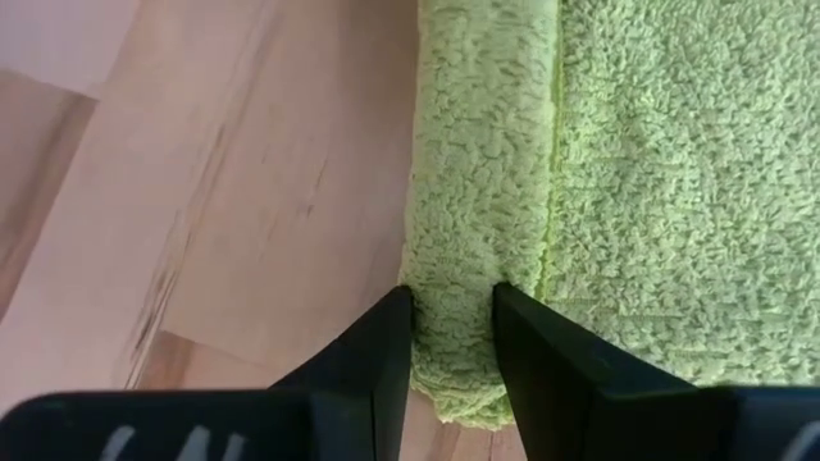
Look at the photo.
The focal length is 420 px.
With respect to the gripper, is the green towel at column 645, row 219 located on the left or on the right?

Right

